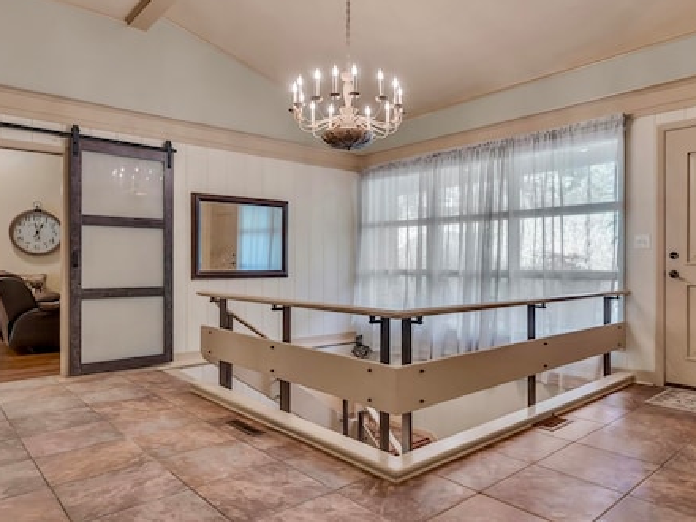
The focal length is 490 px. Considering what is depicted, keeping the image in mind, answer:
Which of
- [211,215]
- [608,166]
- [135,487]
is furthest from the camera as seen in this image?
[211,215]

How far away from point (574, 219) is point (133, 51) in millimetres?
4319

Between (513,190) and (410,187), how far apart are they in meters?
1.43

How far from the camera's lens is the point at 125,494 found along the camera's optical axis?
2185mm

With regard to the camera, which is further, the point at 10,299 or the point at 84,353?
the point at 10,299

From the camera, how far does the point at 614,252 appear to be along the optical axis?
13.2ft

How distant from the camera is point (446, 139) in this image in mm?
5516

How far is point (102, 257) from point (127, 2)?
2201 millimetres

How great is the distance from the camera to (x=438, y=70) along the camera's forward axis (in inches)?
194

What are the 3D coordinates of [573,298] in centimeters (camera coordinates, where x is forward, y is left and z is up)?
(353, -168, -28)

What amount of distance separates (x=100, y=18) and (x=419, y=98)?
312cm

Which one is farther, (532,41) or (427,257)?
(427,257)

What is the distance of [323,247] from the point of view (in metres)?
6.20

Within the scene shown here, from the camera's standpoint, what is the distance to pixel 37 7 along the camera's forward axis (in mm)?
4344

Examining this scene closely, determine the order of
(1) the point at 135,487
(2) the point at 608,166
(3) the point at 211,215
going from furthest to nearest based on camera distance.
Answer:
(3) the point at 211,215 → (2) the point at 608,166 → (1) the point at 135,487

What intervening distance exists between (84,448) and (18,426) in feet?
2.41

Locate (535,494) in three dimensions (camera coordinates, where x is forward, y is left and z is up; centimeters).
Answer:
(203, -81, -101)

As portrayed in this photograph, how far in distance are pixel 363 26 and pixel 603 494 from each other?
407 centimetres

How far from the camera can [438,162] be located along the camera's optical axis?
5.47m

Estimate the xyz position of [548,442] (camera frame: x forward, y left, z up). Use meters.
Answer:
(2.65, -1.13, -1.02)

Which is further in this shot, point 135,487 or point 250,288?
point 250,288

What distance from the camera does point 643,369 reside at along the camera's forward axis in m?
3.90

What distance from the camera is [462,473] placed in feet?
7.48
